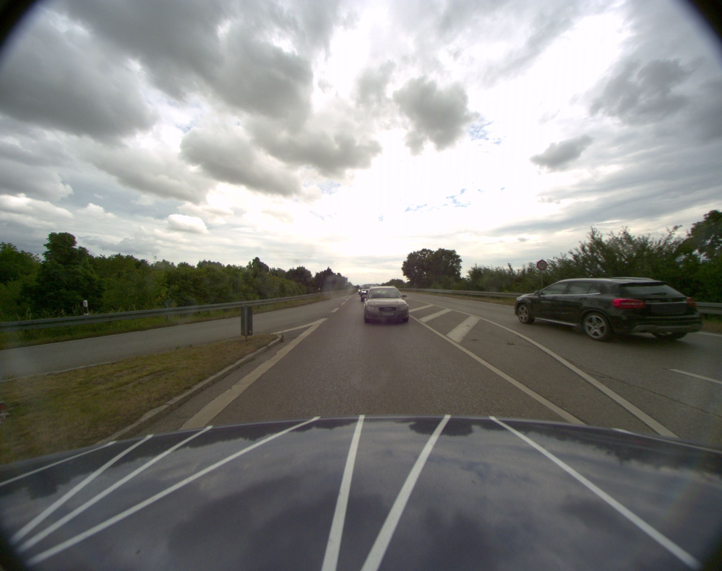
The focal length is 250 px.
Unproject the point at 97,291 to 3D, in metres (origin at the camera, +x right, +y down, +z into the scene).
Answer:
(-18.85, 0.20, 18.05)

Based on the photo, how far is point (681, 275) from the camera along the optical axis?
9.23 metres

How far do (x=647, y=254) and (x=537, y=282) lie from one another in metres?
5.12

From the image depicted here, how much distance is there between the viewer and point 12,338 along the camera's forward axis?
8.33m

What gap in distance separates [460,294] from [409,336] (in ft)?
79.5

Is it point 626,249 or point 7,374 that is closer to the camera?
point 7,374

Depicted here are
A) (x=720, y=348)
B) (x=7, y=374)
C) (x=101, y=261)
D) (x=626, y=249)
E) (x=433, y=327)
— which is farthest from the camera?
(x=101, y=261)

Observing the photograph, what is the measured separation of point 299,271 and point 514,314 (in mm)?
69402

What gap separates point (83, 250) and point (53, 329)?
1356cm

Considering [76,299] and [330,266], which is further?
[330,266]

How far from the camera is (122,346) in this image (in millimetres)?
7870

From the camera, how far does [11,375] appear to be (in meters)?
5.37

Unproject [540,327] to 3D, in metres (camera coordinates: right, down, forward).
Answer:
(6.10, 1.33, 8.69)

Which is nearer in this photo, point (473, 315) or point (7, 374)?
point (7, 374)

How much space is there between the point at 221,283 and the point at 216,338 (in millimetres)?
18419

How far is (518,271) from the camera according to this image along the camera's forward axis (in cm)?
2125

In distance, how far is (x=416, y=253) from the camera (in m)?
60.4

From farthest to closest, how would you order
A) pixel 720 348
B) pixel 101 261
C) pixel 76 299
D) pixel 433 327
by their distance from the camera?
pixel 101 261 > pixel 76 299 > pixel 433 327 > pixel 720 348

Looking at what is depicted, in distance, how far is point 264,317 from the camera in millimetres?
14117

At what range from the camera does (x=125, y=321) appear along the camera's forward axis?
10275 millimetres

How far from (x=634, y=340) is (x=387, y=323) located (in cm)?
695

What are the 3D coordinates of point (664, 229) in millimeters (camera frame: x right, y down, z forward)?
(12989, -2506, 10904)

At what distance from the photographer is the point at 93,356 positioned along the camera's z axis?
265 inches
